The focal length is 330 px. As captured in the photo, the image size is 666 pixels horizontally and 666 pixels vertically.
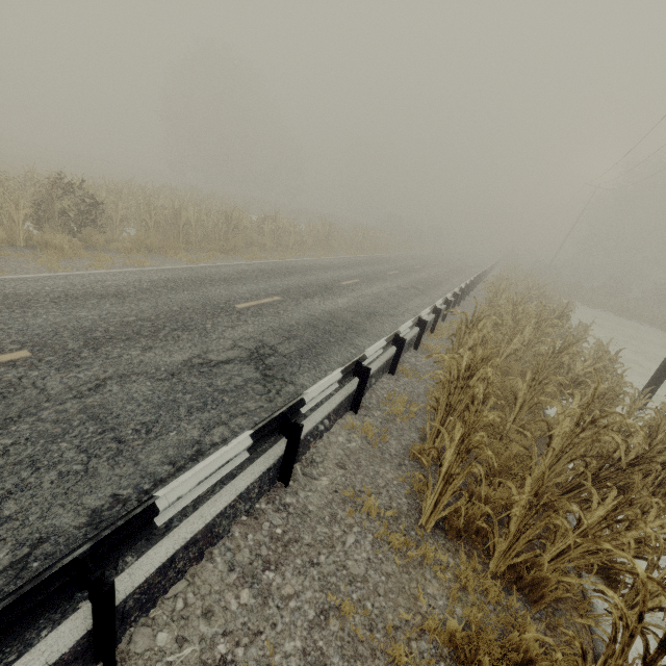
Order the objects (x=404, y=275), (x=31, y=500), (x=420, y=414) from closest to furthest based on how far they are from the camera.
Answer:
(x=31, y=500), (x=420, y=414), (x=404, y=275)

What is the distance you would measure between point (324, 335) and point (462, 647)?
590 centimetres

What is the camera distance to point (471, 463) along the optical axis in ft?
10.9

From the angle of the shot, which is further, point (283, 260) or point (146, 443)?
point (283, 260)

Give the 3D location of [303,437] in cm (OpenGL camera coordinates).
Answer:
(-41, -145, -460)

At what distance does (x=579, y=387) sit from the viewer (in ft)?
25.7

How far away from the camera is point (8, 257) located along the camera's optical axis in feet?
27.7

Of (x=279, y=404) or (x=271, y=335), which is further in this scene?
(x=271, y=335)

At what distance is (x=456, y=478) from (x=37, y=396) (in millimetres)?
4875

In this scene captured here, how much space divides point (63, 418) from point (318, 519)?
3080mm

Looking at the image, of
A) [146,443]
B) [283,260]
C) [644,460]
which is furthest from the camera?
[283,260]

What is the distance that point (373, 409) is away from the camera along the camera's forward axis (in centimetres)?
589

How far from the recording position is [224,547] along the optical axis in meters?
3.10

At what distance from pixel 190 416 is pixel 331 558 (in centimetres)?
239

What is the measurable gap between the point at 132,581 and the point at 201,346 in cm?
389

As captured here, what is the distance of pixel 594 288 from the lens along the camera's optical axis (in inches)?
1249

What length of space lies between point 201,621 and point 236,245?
47.4ft

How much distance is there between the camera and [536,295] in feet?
59.2

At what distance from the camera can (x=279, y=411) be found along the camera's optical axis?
11.9 feet

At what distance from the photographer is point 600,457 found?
4.53 m

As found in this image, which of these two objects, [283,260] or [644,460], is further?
[283,260]

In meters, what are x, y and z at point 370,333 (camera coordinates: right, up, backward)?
(1.02, -0.01, -8.92)
